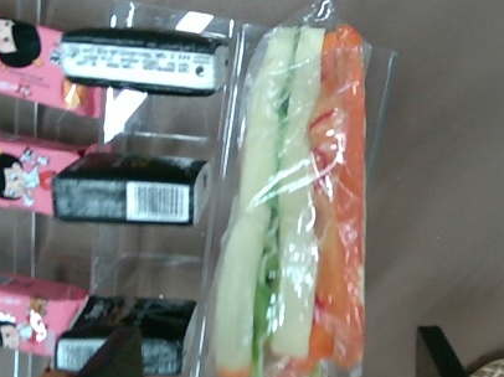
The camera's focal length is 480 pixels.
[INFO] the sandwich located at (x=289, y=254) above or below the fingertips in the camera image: Above.
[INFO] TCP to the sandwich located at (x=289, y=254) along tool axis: 2.5 centimeters.
